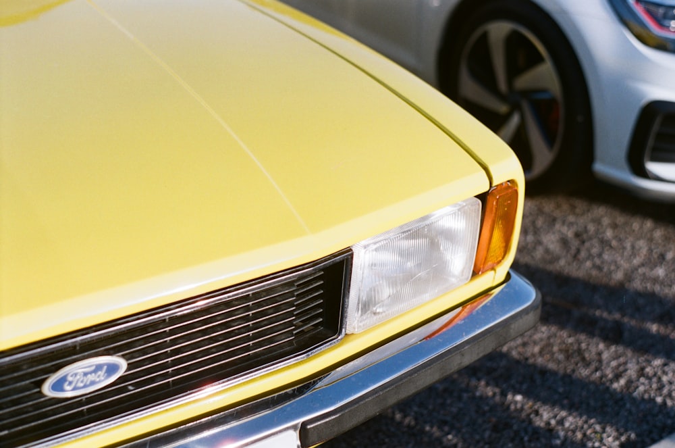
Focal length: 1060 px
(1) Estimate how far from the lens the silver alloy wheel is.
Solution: roughly 2.80 m
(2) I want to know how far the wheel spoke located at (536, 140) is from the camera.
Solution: roughly 2.76 m
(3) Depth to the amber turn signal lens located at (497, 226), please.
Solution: roughly 1.78 m
